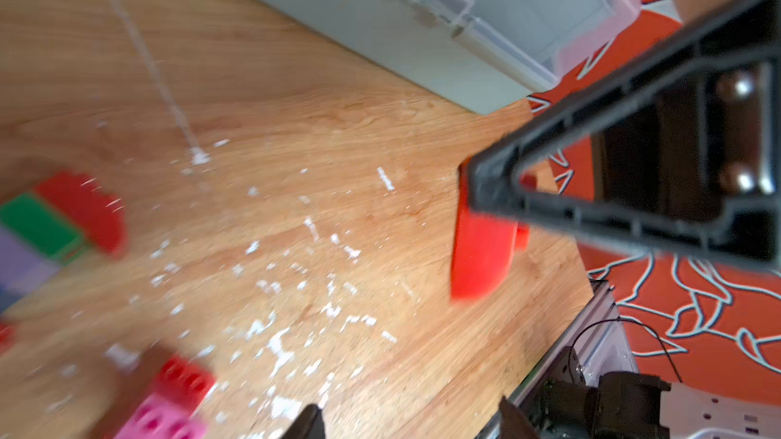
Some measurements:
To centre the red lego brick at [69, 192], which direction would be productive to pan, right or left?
Left.
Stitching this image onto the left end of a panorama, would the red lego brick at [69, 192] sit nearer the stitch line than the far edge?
No.
